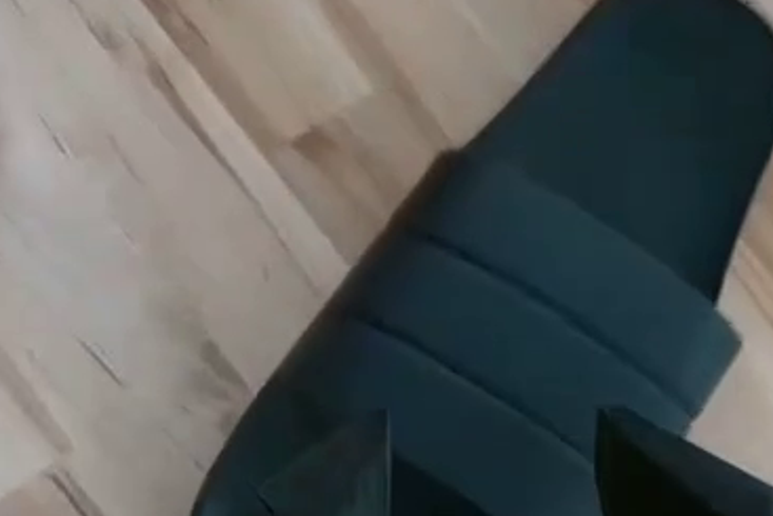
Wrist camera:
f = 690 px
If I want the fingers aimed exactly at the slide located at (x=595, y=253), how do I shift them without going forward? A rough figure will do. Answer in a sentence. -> It needs 3 cm to the right and 1 cm up.
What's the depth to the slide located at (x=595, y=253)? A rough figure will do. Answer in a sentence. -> The slide located at (x=595, y=253) sits about 19 cm away.
